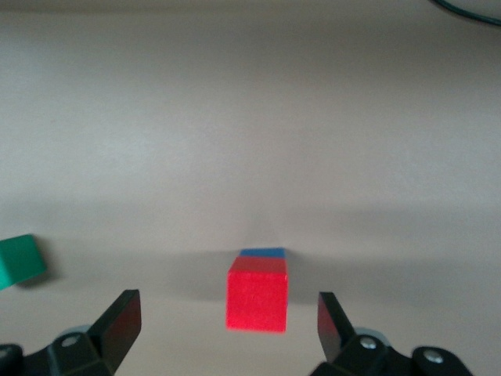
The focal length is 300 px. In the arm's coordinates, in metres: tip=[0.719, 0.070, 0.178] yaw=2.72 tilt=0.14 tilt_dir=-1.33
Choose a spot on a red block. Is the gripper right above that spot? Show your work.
Red block: pixel (257, 296)
Where the gripper would land: (255, 241)
Error right in the picture: about 0.007 m
Error up in the picture: about -0.031 m
Picture right, in the arm's axes = (cos(yaw), sin(yaw)) = (cos(2.72), sin(2.72)) = (-0.912, 0.409)
Picture up, in the arm's axes = (-sin(yaw), cos(yaw)) = (-0.409, -0.912)
Move = error right * picture right + error up * picture up = 0.007 * (-0.912, 0.409) + (-0.031) * (-0.409, -0.912) = (0.006, 0.031) m
Goal = tip + move = (0.719, 0.070) + (0.006, 0.031) = (0.725, 0.101) m
Distance to move = sqrt(0.006^2 + 0.031^2) = 0.032 m
Lined up (within 0.02 m)? 0.032 >= 0.02, so no
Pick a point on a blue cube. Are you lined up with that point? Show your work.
Blue cube: pixel (263, 253)
Where the gripper would land: (255, 241)
Error right in the picture: about 0.009 m
Error up in the picture: about -0.010 m
Picture right, in the arm's axes = (cos(yaw), sin(yaw)) = (cos(2.72), sin(2.72)) = (-0.912, 0.409)
Picture up, in the arm's axes = (-sin(yaw), cos(yaw)) = (-0.409, -0.912)
Move = error right * picture right + error up * picture up = 0.009 * (-0.912, 0.409) + (-0.010) * (-0.409, -0.912) = (-0.004, 0.013) m
Goal = tip + move = (0.719, 0.070) + (-0.004, 0.013) = (0.715, 0.083) m
Distance to move = sqrt((-0.004)^2 + 0.013^2) = 0.014 m
Lined up (within 0.02 m)? 0.014 < 0.02, so yes
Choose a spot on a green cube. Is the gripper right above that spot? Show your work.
Green cube: pixel (19, 261)
Where the gripper would land: (255, 241)
Error right in the picture: about -0.260 m
Error up in the picture: about -0.017 m
Picture right, in the arm's axes = (cos(yaw), sin(yaw)) = (cos(2.72), sin(2.72)) = (-0.912, 0.409)
Picture up, in the arm's axes = (-sin(yaw), cos(yaw)) = (-0.409, -0.912)
Move = error right * picture right + error up * picture up = -0.260 * (-0.912, 0.409) + (-0.017) * (-0.409, -0.912) = (0.244, -0.091) m
Goal = tip + move = (0.719, 0.070) + (0.244, -0.091) = (0.963, -0.021) m
Distance to move = sqrt(0.244^2 + (-0.091)^2) = 0.260 m
Lined up (within 0.02 m)? 0.260 >= 0.02, so no
